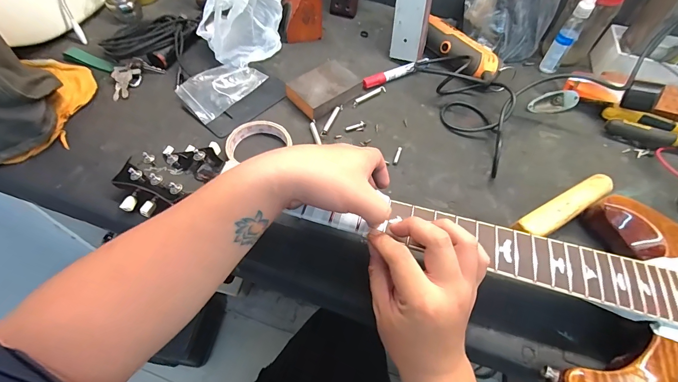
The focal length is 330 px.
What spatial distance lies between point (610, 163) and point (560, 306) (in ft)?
0.83

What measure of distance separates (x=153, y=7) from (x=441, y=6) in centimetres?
56.0

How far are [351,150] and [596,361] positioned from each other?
1.058 feet

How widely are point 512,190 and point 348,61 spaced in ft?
1.12

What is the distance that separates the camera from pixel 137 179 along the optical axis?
15.39 inches

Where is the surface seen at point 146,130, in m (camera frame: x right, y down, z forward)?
(-0.270, -0.084, 0.462)

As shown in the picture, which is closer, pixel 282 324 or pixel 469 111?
pixel 469 111

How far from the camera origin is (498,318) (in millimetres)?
359

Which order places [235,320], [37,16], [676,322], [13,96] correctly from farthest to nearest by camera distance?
[235,320] > [37,16] > [13,96] > [676,322]

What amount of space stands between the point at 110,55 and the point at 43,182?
0.23 m

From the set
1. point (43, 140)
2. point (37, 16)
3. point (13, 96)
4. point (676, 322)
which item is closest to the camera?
point (676, 322)

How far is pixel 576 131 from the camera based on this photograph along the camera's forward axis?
51.1 centimetres

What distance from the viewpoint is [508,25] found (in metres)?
0.56

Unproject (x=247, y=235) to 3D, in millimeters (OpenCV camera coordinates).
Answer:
(-79, 38, 285)

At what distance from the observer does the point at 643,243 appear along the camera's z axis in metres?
0.36

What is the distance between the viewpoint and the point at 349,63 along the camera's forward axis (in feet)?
1.90

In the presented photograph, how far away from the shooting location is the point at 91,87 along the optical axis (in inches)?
19.62

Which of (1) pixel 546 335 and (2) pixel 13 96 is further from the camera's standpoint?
(2) pixel 13 96

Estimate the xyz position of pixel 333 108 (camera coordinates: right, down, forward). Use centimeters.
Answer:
(-0.9, -12.7, 50.6)

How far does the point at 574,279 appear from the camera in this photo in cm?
31.8

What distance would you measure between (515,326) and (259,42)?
0.56 meters

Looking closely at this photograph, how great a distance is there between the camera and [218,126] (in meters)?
0.48

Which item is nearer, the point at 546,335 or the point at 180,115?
the point at 546,335
